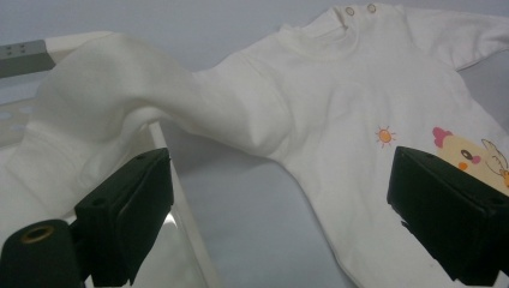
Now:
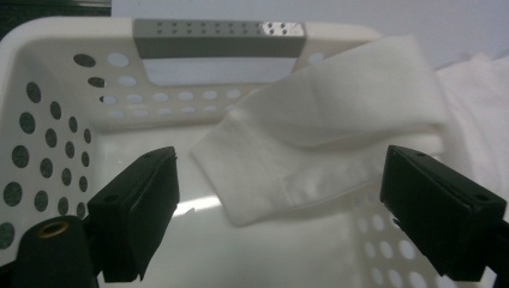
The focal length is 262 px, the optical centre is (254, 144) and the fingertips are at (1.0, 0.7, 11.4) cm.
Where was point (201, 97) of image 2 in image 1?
out of view
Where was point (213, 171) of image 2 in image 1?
[28, 178]
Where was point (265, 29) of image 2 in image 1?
[3, 52]
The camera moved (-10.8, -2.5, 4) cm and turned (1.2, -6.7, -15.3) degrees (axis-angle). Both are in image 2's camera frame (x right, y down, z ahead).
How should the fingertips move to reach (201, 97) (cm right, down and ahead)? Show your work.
Same point in image 1: out of view, so can't triangulate
Depth by eye: about 15.5 cm
Right of the camera = (x - centre x) * depth / focal length = (201 - 254) * 15.5 / 262 = -3.1 cm
Down from the camera = (y - centre y) * depth / focal length = (97 - 144) * 15.5 / 262 = -2.8 cm
Offset = (right, down, depth) - fingertips = (-3.1, -2.8, 15.5) - (1.0, 0.7, 11.4) = (-4.1, -3.5, 4.1) cm
Would the fingertips close on that exact spot? no
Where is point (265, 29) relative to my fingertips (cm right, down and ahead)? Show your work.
Same point in image 1: (3, 52)
Lens distortion: small
With the camera's turn undone = (3, 52) rotated by (-1.2, 6.7, 15.3) degrees = (86, 13)
Disparity in x = 86 - 265 = -179 px
Pixels from centre = 86 - 254 = -168 px
Depth = (focal length * move right - pixels from centre * move ahead) / disparity = (262 * (-10.8) - (-168) * 4) / (-179) = (-2829.6 - (-672)) / (-179) = -2157.6 / (-179) = 12.1 cm
Right of the camera = (x - centre x) * depth / focal length = (265 - 254) * 12.1 / 262 = 0.5 cm
Down from the camera = (y - centre y) * depth / focal length = (29 - 144) * 12.1 / 262 = -5.3 cm
Offset = (right, down, depth) - fingertips = (0.5, -5.3, 12.1) - (1.0, 0.7, 11.4) = (-0.5, -6.0, 0.7) cm
Would the fingertips close on that exact spot? no
